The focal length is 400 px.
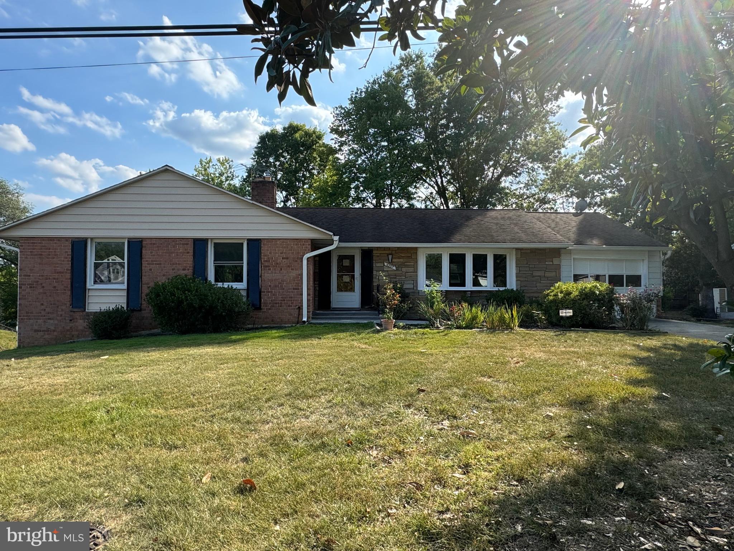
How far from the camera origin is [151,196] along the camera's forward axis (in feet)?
38.1

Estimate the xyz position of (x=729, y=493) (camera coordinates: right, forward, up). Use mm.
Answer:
(2256, 2477, -1359)

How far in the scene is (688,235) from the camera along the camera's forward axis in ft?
7.99

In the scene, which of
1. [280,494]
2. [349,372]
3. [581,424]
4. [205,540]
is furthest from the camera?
[349,372]

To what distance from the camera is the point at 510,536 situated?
6.73ft

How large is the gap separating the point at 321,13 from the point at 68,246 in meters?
12.3

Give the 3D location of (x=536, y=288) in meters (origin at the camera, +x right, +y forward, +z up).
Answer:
(6.21, 14.57, -0.49)

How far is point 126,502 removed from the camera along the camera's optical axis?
237 centimetres

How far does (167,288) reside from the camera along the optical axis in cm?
1058

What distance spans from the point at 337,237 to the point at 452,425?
922cm

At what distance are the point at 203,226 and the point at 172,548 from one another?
35.5 feet

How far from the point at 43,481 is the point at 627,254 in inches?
690

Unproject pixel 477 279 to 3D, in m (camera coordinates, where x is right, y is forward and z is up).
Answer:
(4.03, 14.45, -0.15)

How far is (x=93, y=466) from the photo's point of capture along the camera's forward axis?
2789 millimetres

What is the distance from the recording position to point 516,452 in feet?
9.78

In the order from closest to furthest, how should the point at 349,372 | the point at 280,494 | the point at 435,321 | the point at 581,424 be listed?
the point at 280,494 < the point at 581,424 < the point at 349,372 < the point at 435,321

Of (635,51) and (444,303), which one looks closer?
(635,51)

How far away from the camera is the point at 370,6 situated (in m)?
2.21

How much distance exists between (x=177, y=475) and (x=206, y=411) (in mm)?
1352

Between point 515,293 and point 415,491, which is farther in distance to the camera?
point 515,293

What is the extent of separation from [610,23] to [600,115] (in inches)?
32.2

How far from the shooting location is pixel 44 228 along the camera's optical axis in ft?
37.2

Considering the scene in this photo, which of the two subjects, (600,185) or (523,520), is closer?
(523,520)
